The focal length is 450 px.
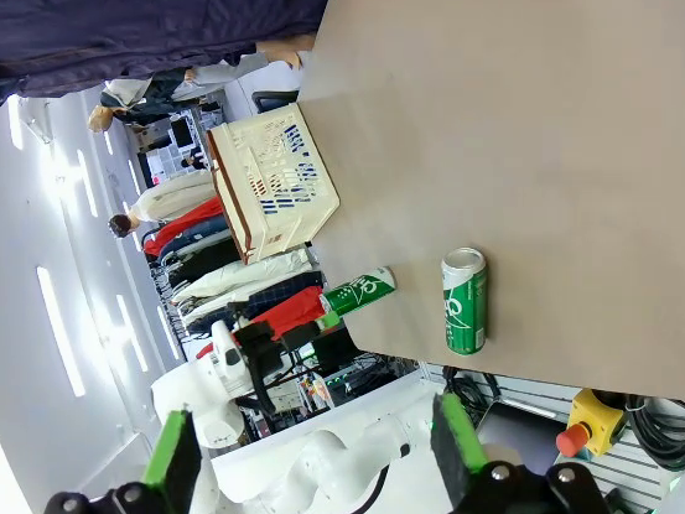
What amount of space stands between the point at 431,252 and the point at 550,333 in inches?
9.30

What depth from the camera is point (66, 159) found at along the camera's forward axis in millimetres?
4660

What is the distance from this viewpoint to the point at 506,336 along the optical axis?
0.517 m

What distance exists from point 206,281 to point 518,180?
191.8cm

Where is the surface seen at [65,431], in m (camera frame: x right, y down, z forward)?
(-1.938, 1.211, 2.508)

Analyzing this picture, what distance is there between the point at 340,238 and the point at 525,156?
2.160 ft

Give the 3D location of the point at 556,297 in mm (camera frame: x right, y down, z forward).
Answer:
(214, 39, 406)

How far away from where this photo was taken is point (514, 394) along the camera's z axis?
2.594 feet

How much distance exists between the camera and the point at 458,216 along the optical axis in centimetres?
52.8

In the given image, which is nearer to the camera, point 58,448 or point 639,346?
point 639,346

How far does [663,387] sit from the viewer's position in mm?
294

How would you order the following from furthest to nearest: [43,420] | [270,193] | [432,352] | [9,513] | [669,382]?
[43,420] → [9,513] → [270,193] → [432,352] → [669,382]

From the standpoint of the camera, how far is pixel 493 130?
408 millimetres

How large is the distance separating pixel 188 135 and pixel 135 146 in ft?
2.791

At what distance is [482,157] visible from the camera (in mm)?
441

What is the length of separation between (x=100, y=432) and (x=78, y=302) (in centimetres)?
139.0

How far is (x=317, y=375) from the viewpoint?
3.522 meters

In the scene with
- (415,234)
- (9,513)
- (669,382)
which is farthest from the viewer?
(9,513)

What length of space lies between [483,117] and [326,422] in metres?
2.039

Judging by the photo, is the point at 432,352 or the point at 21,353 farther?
the point at 21,353

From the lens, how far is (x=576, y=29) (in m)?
0.266

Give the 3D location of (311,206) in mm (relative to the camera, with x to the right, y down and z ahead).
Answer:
(-63, -104, 902)

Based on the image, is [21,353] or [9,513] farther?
[21,353]
